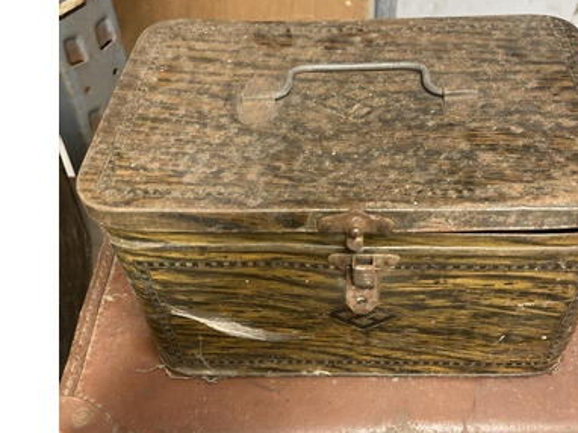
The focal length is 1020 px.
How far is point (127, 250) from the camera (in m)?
0.47
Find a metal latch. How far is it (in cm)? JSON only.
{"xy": [359, 261], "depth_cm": 46.7}
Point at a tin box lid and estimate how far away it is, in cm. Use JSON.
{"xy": [360, 129], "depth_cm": 48.8}
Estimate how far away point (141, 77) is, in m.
0.52
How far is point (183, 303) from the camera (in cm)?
49.7
